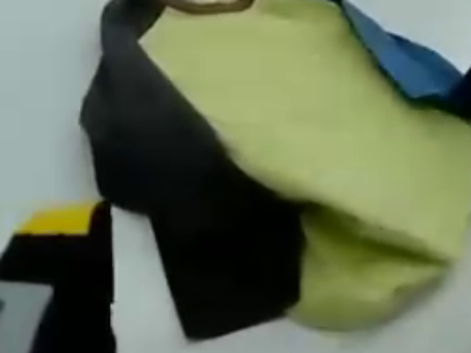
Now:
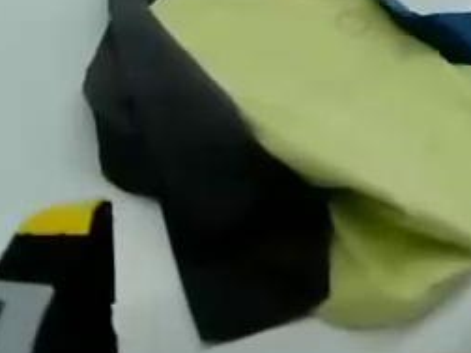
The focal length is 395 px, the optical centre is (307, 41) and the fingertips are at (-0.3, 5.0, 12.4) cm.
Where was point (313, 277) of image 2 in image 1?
[286, 282]
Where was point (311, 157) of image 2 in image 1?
[281, 174]
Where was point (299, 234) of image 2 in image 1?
[273, 243]
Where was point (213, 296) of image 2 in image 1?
[198, 299]
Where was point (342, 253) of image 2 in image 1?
[313, 260]
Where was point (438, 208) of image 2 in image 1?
[402, 219]
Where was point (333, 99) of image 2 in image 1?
[307, 121]
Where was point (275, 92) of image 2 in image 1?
[251, 115]
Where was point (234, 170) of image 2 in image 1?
[211, 186]
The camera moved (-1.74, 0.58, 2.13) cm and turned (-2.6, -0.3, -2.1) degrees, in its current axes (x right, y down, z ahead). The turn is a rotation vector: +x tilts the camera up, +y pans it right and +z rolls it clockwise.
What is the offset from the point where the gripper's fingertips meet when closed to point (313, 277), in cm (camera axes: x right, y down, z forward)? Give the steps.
In image 1: (286, 282)
Lens distortion: too large to triangulate
Depth by eye ≈ 16.2 cm
Right of the camera ≈ 0.3 cm
Down from the camera ≈ 11.1 cm
From the fingertips = (right, down, depth) - fingertips = (0.3, 11.1, 16.2) - (-0.3, 5.0, 12.4) = (0.6, 6.1, 3.8) cm
Between the fingers? no
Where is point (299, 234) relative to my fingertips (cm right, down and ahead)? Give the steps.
In image 1: (273, 243)
Lens distortion: too large to triangulate
Depth by eye ≈ 17.9 cm
Right of the camera ≈ -0.4 cm
Down from the camera ≈ 9.6 cm
From the fingertips = (right, down, depth) - fingertips = (-0.4, 9.6, 17.9) - (-0.3, 5.0, 12.4) = (-0.1, 4.6, 5.5) cm
Between the fingers? no
